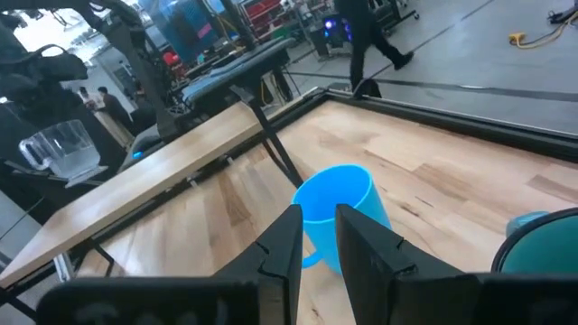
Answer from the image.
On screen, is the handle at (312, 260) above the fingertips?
nope
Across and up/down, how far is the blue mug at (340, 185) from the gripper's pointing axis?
2in right / 3in down
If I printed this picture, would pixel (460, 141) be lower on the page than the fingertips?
nope
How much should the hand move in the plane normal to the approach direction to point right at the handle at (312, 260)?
1in right / 6in down
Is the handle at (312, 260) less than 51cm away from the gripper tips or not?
yep
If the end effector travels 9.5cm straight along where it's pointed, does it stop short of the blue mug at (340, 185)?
yep
